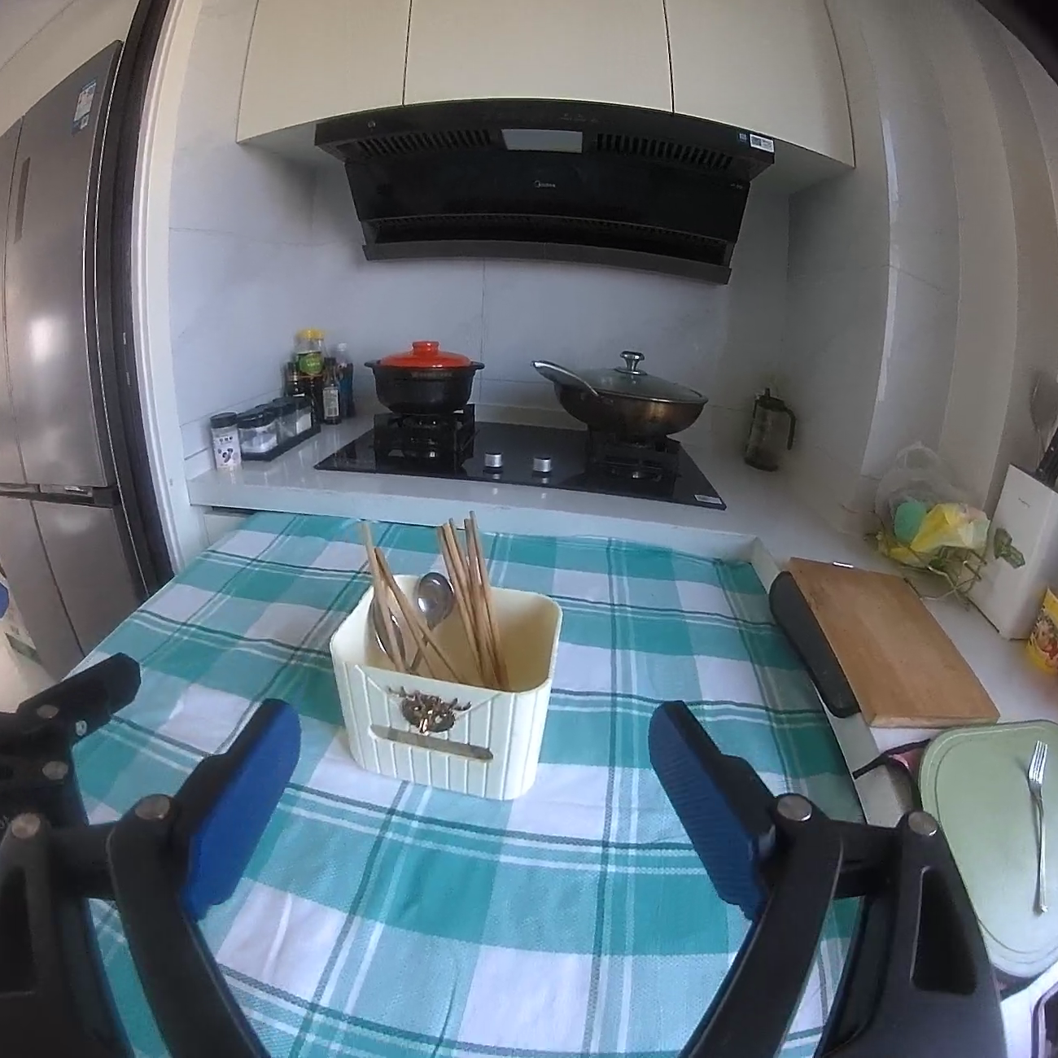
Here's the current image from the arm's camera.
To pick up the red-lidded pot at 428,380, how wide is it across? 8.0 inches
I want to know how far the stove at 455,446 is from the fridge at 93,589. 38.4 inches
